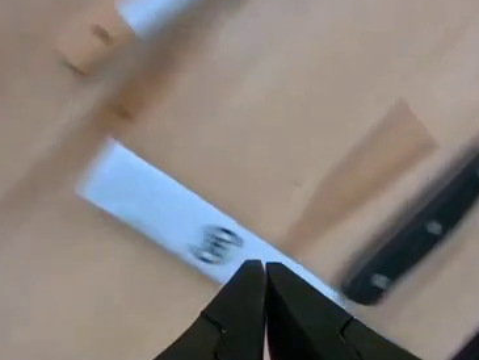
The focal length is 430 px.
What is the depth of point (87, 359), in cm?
19.4
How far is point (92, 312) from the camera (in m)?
0.190
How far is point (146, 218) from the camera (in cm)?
17.7
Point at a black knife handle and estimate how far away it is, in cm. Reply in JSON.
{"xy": [419, 233], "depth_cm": 20.4}
